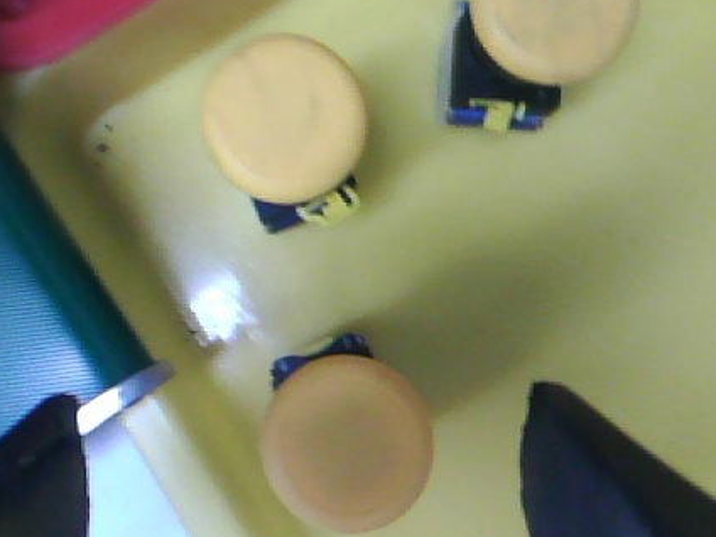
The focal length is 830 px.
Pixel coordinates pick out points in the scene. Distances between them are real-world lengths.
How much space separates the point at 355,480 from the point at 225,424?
7.7cm

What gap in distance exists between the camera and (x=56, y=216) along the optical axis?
0.198m

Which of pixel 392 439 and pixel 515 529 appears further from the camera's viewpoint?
pixel 515 529

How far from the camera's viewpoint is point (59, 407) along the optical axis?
105 millimetres

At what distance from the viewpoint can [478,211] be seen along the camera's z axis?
26.4 centimetres

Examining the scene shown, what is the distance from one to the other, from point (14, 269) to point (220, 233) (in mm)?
81

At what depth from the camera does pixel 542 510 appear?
0.364ft

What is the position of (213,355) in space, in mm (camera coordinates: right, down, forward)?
(-45, 27, 257)

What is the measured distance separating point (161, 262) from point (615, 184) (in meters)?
0.144

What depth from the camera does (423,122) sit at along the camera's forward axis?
10.38 inches

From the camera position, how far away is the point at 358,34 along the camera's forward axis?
262 millimetres

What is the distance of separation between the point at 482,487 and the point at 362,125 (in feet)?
0.421

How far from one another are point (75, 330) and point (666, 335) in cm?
17.8

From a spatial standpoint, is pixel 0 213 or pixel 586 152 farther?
pixel 586 152

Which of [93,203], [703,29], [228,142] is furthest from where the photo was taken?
[703,29]

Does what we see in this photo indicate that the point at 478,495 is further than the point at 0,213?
Yes

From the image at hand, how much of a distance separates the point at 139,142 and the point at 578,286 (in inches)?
5.69

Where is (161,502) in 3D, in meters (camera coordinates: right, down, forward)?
(-0.059, 0.070, 0.251)

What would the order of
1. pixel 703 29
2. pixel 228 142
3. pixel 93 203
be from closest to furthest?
1. pixel 228 142
2. pixel 93 203
3. pixel 703 29

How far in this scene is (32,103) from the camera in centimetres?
23.1

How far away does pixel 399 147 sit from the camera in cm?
26.3

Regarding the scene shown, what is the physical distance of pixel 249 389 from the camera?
258 mm

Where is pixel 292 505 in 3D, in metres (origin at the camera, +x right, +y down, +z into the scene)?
(-0.015, 0.052, 0.187)
